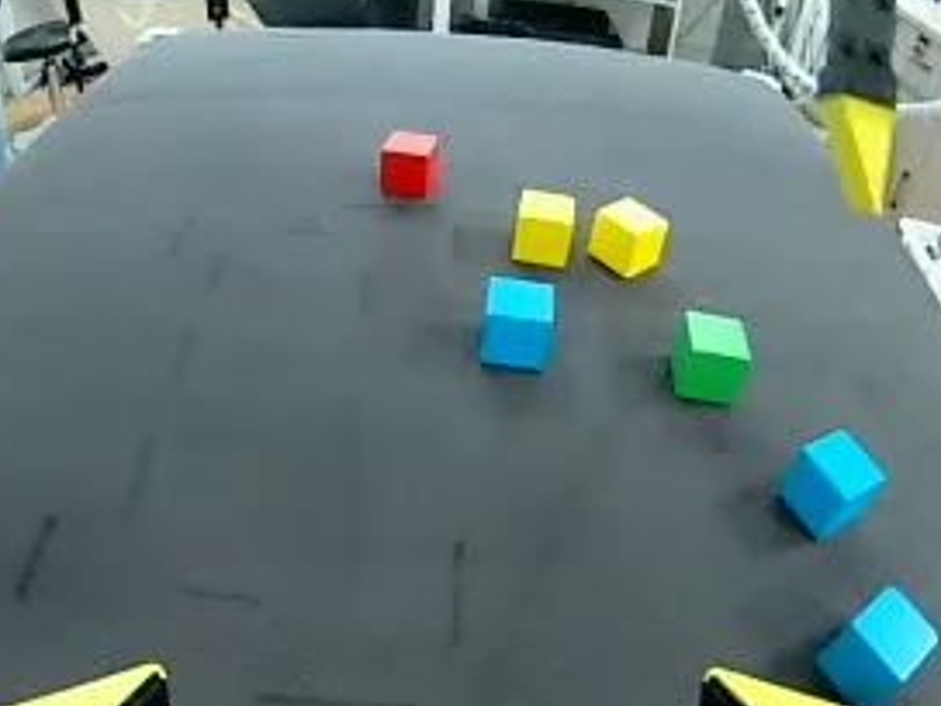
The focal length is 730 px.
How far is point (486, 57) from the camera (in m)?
0.64
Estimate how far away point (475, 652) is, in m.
0.24
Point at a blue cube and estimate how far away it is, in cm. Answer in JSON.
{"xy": [832, 486], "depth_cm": 26.3}
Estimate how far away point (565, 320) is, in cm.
36.9
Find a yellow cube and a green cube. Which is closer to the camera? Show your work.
Yellow cube: pixel (624, 233), depth ≈ 38.2 cm
Green cube: pixel (710, 347), depth ≈ 31.3 cm
Depths: 31.3 < 38.2
Closer: green cube
